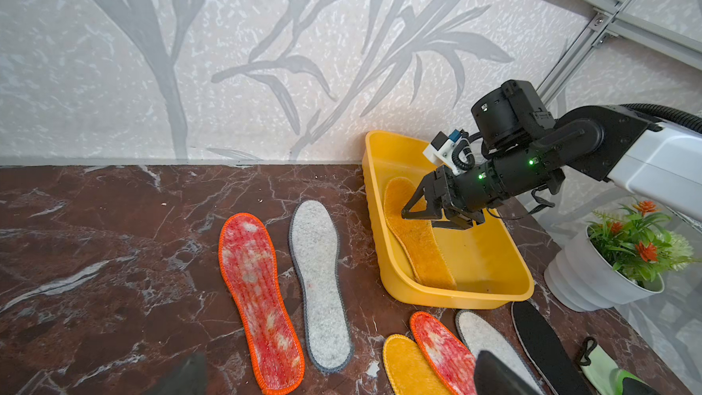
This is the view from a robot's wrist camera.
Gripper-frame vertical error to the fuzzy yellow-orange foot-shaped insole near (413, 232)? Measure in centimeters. 16.0 centimeters down
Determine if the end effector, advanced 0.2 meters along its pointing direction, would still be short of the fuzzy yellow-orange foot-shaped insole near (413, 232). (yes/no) Yes
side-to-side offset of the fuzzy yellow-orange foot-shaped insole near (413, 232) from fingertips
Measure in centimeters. 13.1 centimeters right
